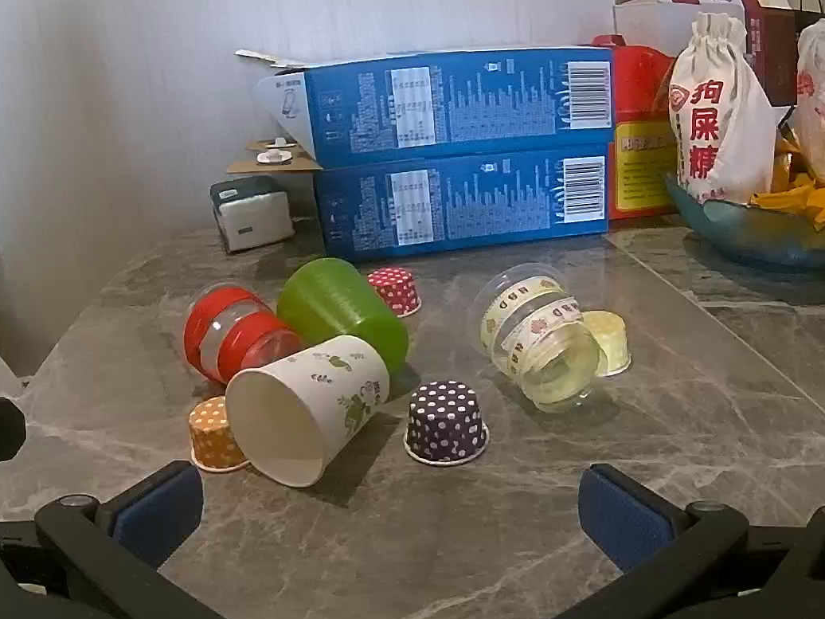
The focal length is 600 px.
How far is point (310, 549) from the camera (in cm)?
27.8
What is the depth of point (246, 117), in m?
0.773
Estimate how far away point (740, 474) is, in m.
0.275
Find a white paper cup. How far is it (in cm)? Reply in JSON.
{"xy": [295, 412], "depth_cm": 29.7}
